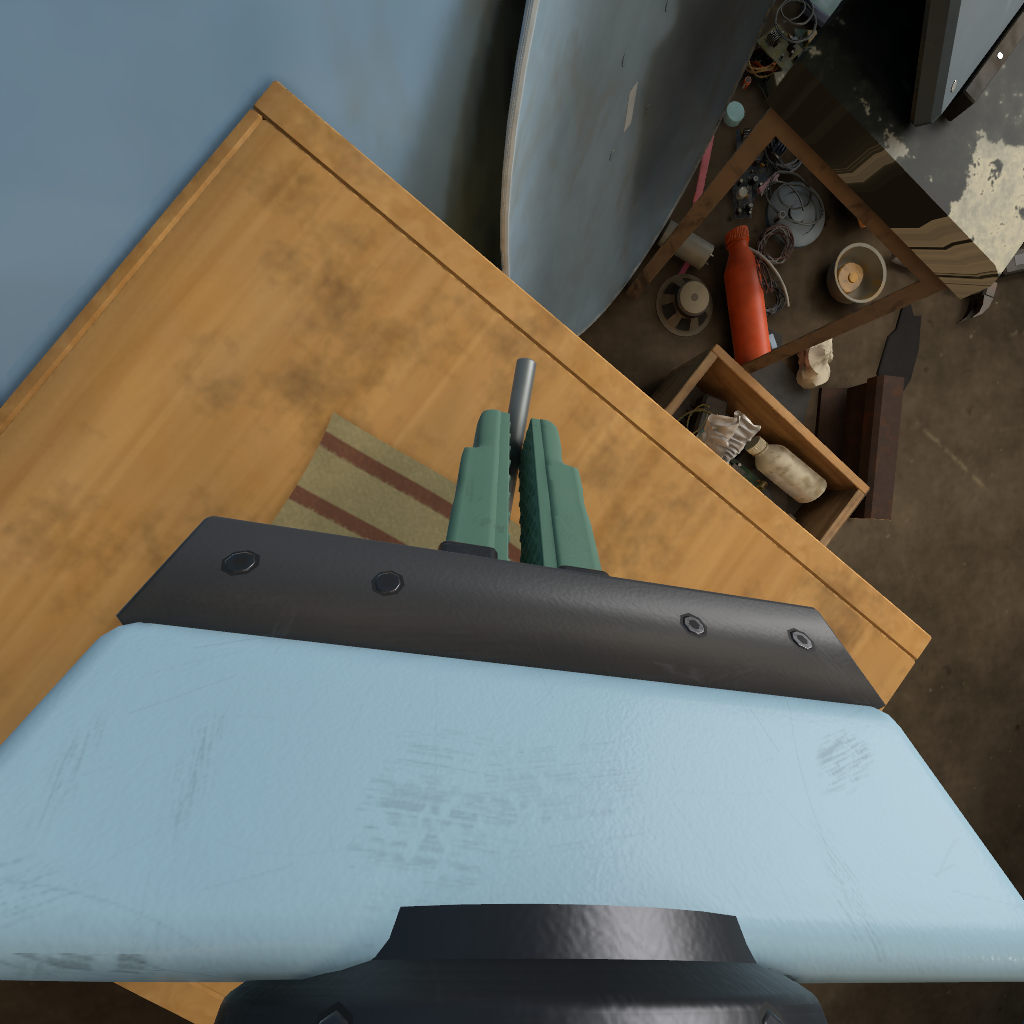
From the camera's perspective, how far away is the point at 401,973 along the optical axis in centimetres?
3.0

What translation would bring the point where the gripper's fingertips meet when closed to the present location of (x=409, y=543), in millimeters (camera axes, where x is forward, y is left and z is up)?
(51, 53, -44)

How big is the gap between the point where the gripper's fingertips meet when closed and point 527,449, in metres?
0.013

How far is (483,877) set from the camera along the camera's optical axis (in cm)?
3.6

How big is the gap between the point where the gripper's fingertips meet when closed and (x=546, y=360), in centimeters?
7.9

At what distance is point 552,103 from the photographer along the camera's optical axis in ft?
1.143

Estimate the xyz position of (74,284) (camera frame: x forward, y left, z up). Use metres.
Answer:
(0.177, 0.196, 0.102)

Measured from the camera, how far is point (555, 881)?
37mm

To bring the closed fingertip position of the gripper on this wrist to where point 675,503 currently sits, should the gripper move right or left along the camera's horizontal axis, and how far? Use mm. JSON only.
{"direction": "right", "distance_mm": 90}

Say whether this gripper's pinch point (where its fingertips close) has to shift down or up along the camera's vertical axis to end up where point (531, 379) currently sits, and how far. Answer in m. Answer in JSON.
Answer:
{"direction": "up", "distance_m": 0.022}

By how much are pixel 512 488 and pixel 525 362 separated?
0.157 ft

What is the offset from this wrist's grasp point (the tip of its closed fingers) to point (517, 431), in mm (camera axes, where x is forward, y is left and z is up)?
(-1, -1, 2)

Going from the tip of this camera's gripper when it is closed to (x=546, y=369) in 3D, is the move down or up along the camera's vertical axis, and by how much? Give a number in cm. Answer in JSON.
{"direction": "up", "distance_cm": 4.7}

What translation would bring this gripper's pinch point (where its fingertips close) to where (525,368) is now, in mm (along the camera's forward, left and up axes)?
(-1, -4, 26)

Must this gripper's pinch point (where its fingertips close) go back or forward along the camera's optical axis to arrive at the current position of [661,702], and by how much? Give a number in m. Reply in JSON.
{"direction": "back", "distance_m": 0.097}

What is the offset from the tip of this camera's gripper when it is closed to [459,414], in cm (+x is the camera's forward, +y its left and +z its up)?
(5.3, 2.8, 2.2)

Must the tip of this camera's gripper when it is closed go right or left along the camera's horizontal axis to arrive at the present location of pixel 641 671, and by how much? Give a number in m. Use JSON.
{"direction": "right", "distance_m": 0.018}

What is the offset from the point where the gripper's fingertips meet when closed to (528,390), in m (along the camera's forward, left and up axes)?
(0.000, -0.005, 0.018)
